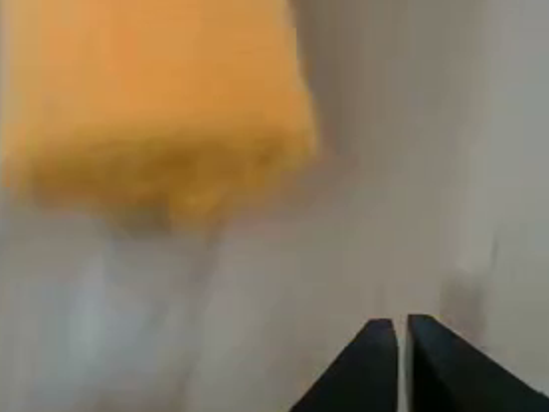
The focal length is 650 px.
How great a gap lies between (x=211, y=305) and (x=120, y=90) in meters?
0.048

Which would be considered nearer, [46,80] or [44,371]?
[46,80]

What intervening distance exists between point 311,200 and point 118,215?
4.0 centimetres

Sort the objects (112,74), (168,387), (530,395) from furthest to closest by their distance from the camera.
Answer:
1. (168,387)
2. (112,74)
3. (530,395)

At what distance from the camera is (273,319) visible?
5.04 inches

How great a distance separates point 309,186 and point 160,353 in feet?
0.147

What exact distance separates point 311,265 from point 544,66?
6.8cm

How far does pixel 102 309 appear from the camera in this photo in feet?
0.429

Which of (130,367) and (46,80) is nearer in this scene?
(46,80)

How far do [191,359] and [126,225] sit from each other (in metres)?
0.030

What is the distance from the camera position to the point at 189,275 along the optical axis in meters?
0.131

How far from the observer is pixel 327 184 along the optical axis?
134 mm

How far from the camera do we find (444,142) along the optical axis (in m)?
0.136

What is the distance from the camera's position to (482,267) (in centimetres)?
12.8

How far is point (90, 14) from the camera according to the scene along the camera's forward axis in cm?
10.4

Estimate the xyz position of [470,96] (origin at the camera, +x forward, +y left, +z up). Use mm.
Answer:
(138, -43, 24)

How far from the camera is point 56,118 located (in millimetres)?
101

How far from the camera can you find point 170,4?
4.13 inches

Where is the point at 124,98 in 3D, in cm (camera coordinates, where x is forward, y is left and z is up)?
(10.1, 2.3, 1.6)

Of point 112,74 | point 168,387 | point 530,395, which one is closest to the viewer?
point 530,395

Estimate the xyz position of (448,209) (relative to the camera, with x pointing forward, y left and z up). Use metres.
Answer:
(0.132, -0.036, -0.001)

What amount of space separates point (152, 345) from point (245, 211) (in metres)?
0.032
